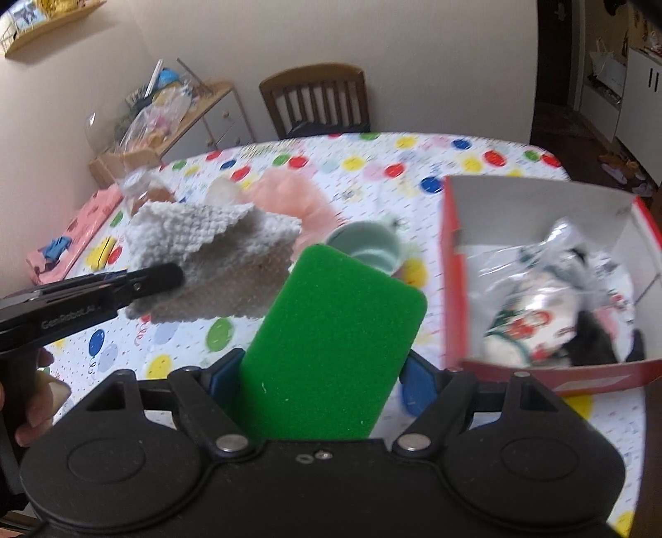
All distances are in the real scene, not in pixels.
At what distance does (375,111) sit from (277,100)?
40.6 cm

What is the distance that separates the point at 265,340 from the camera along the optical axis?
12.8cm

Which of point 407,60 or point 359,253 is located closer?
point 359,253

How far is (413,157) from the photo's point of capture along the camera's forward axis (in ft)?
1.588

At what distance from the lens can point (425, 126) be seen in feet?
3.618

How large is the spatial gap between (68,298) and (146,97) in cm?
117.7

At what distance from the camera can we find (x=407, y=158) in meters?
0.484

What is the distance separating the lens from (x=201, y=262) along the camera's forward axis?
192 mm

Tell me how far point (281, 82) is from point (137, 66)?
2.107ft

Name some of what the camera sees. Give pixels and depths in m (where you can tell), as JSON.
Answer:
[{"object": "wooden chair", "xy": [319, 99], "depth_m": 1.081}, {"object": "red box", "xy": [451, 265]}, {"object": "green sponge", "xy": [335, 344], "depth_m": 0.128}, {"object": "pink packet", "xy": [72, 233], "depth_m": 0.660}, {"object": "mint cup", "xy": [368, 244], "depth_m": 0.331}]

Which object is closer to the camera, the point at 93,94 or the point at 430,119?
the point at 93,94

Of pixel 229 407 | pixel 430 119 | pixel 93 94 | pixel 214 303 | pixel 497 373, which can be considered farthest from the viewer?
pixel 430 119

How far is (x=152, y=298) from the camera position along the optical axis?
0.577ft

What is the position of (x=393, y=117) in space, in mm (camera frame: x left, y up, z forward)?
(-276, 669, 1100)

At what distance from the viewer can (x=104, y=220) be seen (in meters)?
0.636

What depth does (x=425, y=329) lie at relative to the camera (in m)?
0.305

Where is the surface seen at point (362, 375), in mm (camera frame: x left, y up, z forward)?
(-16, -39, 125)

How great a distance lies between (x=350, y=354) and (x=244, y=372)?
0.046m
